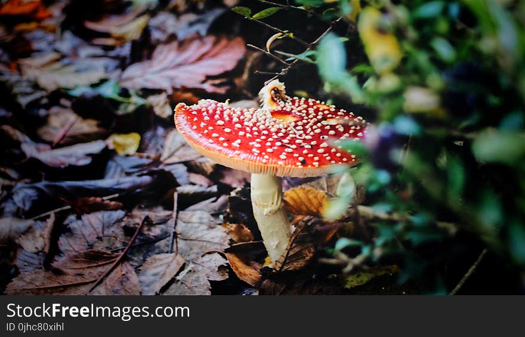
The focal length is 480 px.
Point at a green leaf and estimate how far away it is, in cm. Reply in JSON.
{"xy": [368, 275], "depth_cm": 32.0}
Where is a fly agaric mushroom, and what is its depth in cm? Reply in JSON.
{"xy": [271, 148], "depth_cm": 30.2}
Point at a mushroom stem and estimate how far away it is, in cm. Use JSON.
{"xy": [270, 213], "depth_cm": 34.6}
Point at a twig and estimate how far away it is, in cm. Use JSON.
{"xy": [68, 207], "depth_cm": 36.8}
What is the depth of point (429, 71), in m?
0.23
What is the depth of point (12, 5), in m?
0.37
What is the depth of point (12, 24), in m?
0.38
